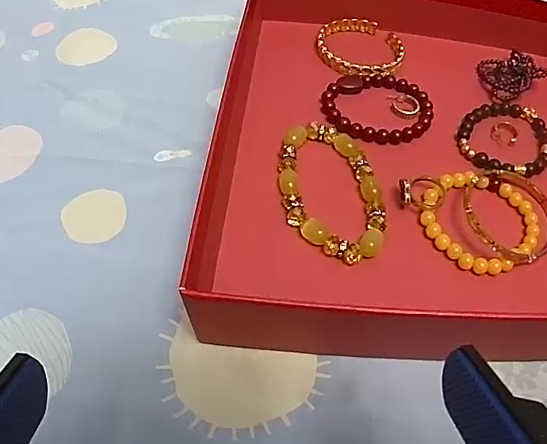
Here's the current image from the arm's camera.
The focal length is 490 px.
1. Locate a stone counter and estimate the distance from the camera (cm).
There isn't a stone counter in this view.
2. Where in the image can you see the red tray?
(x=446, y=326)
